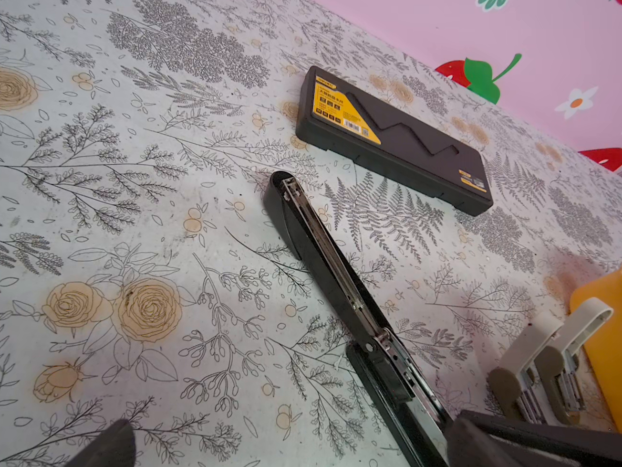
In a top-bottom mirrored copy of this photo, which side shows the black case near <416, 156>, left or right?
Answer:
right
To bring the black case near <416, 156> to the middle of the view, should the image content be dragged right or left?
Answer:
left
